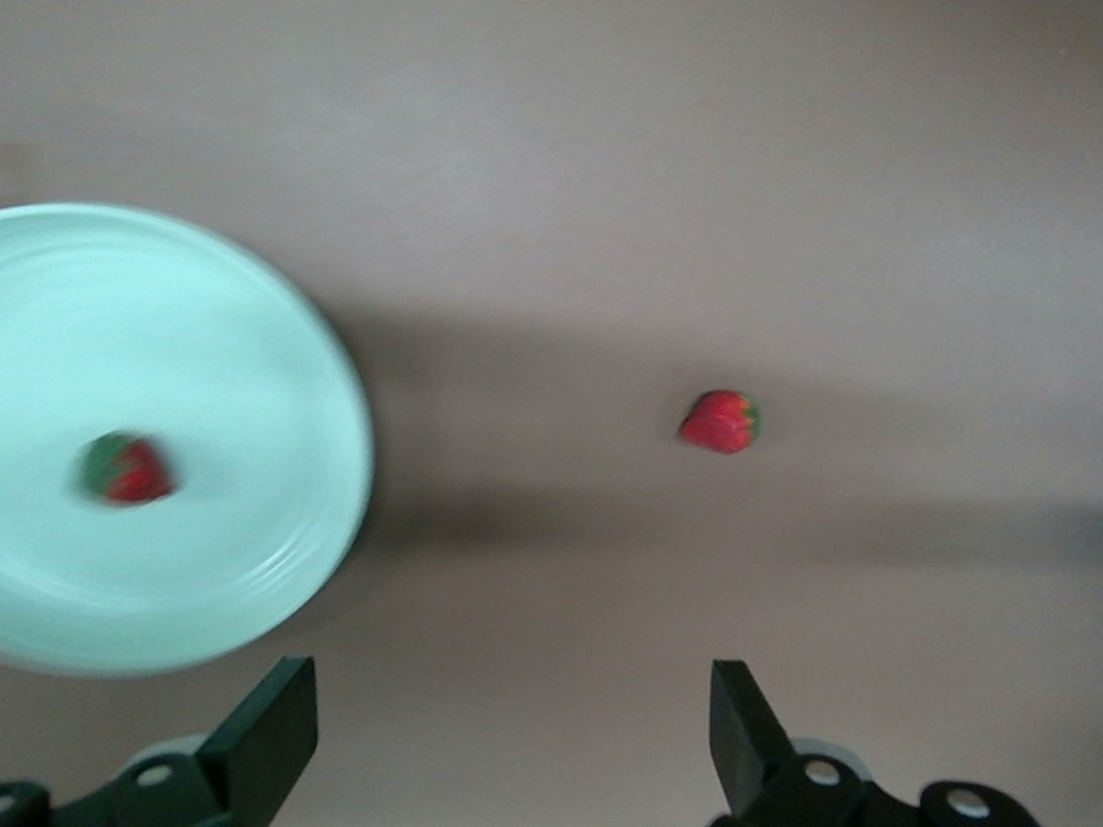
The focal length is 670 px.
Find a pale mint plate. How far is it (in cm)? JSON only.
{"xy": [207, 343], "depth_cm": 28.4}
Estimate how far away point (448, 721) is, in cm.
36.6
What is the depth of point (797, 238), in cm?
33.8
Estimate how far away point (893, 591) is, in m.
0.412
